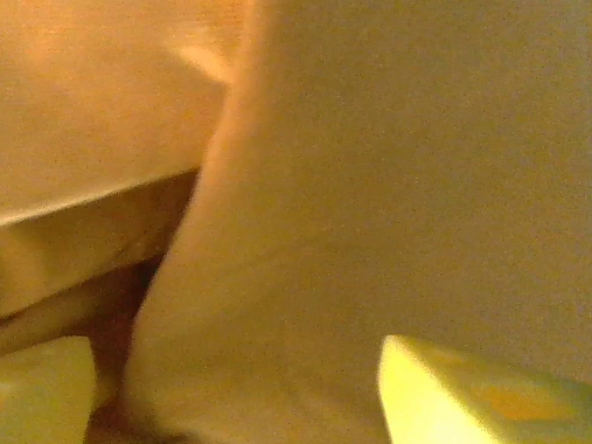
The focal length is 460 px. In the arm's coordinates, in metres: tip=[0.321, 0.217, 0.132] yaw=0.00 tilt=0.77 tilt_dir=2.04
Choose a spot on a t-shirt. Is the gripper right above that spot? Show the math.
T-shirt: pixel (321, 255)
Spot straight below the gripper: (294, 338)
Offset right in the image ~ 0.008 m
Offset up in the image ~ 0.024 m
Image right, in the arm's axes = (cos(yaw), sin(yaw)) = (cos(0.00), sin(0.00)) = (1.000, 0.000)
Image up, in the arm's axes = (-sin(yaw), cos(yaw)) = (0.000, 1.000)
Move = offset right * image right + offset up * image up = 0.008 * (1.000, 0.000) + 0.024 * (0.000, 1.000) = (0.008, 0.024) m
New position = tip + move = (0.321, 0.217) + (0.008, 0.024) = (0.329, 0.241) m
Distance to move = sqrt(0.008**2 + 0.024**2) = 0.025 m
Lined up (within 0.02 m)? 0.025 >= 0.02, so no
